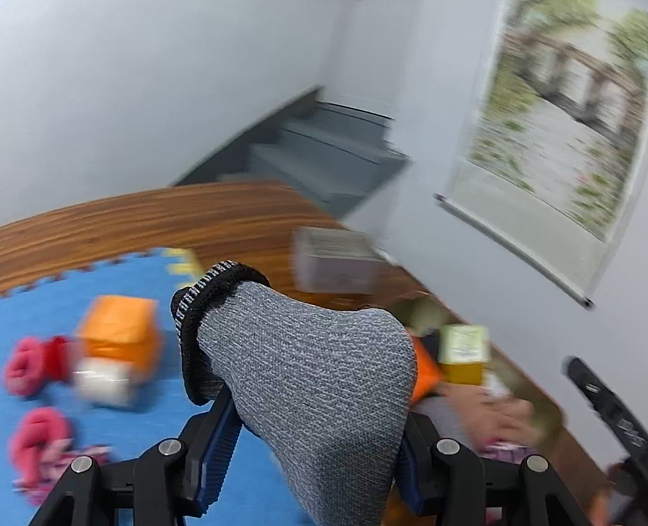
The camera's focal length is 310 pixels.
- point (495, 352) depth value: 12 inches
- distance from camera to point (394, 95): 59 inches
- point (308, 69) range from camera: 73 inches
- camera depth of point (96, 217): 20 inches
